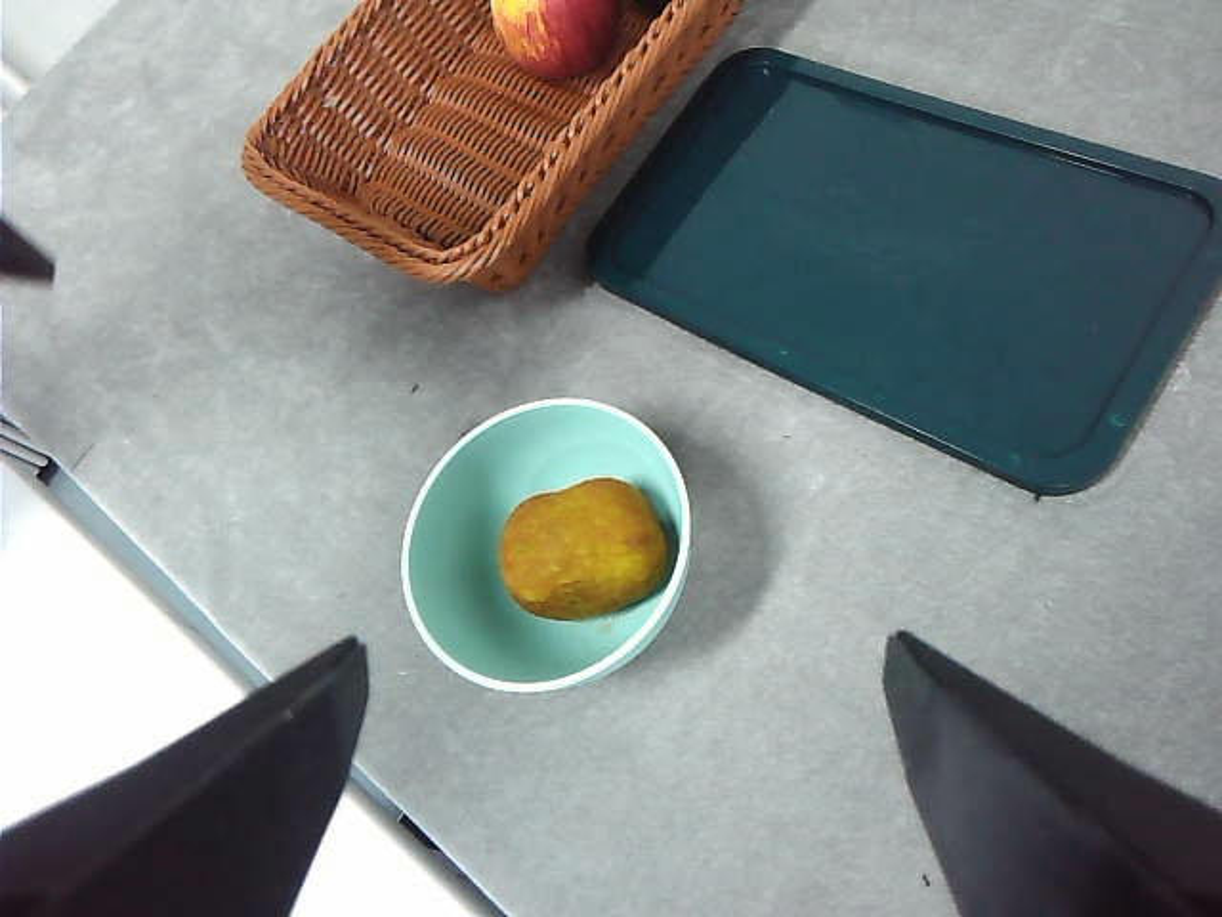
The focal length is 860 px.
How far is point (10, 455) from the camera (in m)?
0.52
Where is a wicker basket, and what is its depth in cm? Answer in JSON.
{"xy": [459, 153], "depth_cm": 49.9}
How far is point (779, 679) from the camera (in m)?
0.34
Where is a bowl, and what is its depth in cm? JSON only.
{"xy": [442, 606], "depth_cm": 36.7}
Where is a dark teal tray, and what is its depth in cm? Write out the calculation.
Location: (915, 258)
Edge pixels: (671, 126), (1177, 360)
Apparent size = sqrt((1177 - 671)^2 + (360 - 126)^2) = 557 px
Real size ≈ 26.8 cm
Distance from the camera = focal length * real size / apparent size = 860 * 26.8 / 557 = 41.4 cm
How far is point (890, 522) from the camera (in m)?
0.36
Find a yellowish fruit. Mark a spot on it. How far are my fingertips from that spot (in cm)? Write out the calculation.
Where the fingertips would meet: pixel (633, 662), depth ≈ 12.3 cm
Yellowish fruit: pixel (587, 551), depth ≈ 34.1 cm
Ahead = object depth - fingertip depth = 34.1 - 12.3 = 21.8 cm
Right of the fingertips ≈ -1.7 cm
Down from the fingertips ≈ 0.8 cm
Total distance = sqrt(ahead^2 + right^2 + down^2) = sqrt(21.8^2 + (-1.7)^2 + 0.8^2) = 21.9 cm
